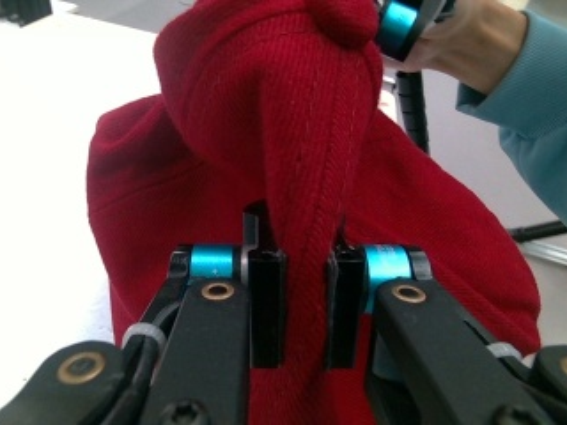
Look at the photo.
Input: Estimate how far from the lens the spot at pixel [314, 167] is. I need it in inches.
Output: Around 3.3 inches.
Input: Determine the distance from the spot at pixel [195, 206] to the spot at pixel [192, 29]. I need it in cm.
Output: Around 6.3 centimetres.
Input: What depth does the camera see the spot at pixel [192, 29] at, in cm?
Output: Around 8.9 centimetres.
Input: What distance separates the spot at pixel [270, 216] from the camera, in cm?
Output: Around 8.6 centimetres.
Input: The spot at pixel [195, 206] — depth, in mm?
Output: Around 135 millimetres.
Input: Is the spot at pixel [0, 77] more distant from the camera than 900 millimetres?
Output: No.
